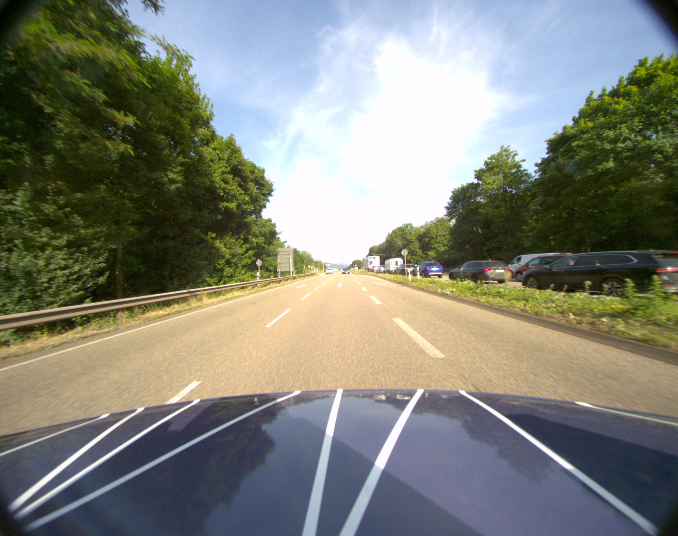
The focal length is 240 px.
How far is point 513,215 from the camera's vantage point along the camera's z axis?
30.1 meters

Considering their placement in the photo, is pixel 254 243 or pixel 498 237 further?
pixel 498 237

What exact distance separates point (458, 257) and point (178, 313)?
1931 inches

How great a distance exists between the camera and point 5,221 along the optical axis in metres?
6.81

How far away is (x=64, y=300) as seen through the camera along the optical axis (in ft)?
24.4

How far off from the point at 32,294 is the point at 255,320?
5932 mm

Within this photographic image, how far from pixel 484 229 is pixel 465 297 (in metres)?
31.4

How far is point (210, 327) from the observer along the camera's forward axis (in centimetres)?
716

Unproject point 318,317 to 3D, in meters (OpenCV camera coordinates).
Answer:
(-0.75, 1.63, 8.36)

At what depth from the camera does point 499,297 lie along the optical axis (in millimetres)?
8969

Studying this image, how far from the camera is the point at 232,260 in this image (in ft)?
64.0

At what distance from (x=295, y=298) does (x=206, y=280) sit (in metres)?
6.87

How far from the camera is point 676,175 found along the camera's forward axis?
14.3 m

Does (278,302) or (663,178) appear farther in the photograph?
(663,178)

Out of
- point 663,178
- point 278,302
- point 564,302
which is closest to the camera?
point 564,302

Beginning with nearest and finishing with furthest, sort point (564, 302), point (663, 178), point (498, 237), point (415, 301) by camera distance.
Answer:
point (564, 302) → point (415, 301) → point (663, 178) → point (498, 237)

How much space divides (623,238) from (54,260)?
37.5 metres

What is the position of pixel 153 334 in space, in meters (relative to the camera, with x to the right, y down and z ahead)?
(-5.11, 1.74, 6.53)

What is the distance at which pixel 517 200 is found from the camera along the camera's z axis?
30925 mm

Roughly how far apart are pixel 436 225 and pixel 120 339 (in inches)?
2839

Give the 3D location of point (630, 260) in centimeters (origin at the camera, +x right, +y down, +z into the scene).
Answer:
(826, -30, 677)

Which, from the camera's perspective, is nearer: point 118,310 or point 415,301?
point 118,310

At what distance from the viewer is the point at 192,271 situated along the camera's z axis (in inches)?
613
